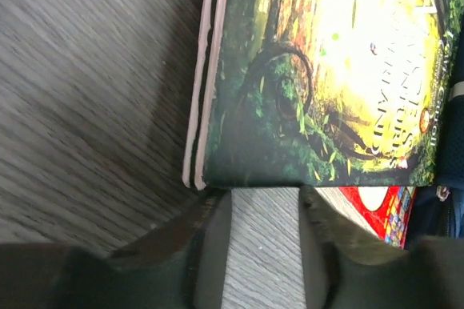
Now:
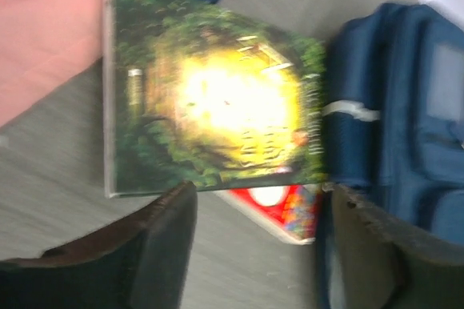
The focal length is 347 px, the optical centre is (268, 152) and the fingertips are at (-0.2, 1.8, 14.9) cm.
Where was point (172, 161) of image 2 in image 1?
[299, 132]
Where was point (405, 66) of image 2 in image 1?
out of view
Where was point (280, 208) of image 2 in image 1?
[382, 214]
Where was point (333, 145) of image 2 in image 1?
[463, 137]
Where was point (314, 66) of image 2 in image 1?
[455, 21]
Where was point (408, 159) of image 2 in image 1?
out of view
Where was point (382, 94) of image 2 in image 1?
out of view
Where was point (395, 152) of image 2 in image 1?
out of view
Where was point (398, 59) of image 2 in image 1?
out of view
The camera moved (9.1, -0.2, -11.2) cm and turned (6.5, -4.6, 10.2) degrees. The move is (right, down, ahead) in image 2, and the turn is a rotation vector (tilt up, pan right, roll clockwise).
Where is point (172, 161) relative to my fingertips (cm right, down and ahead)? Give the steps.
In image 1: (299, 132)
Lens distortion: small
With the camera's turn undone = (299, 132) rotated by (-6.5, 4.6, -10.2) degrees = (327, 163)
Parallax in x = 327 - 172 = 155 px
Pixels from centre = 327 - 268 = 59 px
Depth = (focal length * move right - pixels from centre * move ahead) / parallax = (347 * 9.1 - 59 * (-11.2)) / 155 = (3157.7 - (-660.8)) / 155 = 3818.5 / 155 = 24.6 cm
Right of the camera = (x - centre x) * depth / focal length = (172 - 268) * 24.6 / 347 = -6.8 cm
Down from the camera = (y - centre y) * depth / focal length = (161 - 152) * 24.6 / 347 = 0.6 cm
From the fingertips = (right, down, depth) - fingertips = (-6.8, 0.6, 24.6) - (-0.2, 1.8, 14.9) = (-6.6, -1.2, 9.7) cm
Is that point where the fingertips would close? no
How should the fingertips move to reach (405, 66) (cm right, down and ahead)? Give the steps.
In image 1: out of view, so can't triangulate
Depth by eye ~ 34.8 cm
Right of the camera = (x - centre x) * depth / focal length = (405 - 268) * 34.8 / 347 = 13.7 cm
Down from the camera = (y - centre y) * depth / focal length = (66 - 152) * 34.8 / 347 = -8.6 cm
From the fingertips = (right, down, depth) - fingertips = (13.7, -8.6, 34.8) - (-0.2, 1.8, 14.9) = (13.9, -10.4, 19.9) cm
Is that point where the fingertips would close? no
